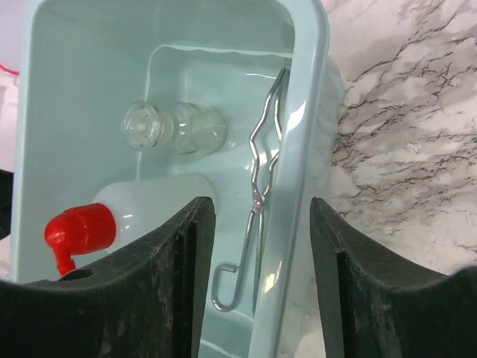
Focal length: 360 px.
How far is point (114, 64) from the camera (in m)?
0.294
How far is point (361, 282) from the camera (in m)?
0.066
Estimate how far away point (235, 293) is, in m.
0.350
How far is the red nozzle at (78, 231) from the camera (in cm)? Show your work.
Actual size ≈ 3.2 cm
Opposite edges: (65, 210), (91, 251)
Apparent size = √((91 - 65)² + (251 - 210)²) = 49 px
Distance = focal length · actual size / apparent size = 360 · 3.2 / 49 = 23.5 cm
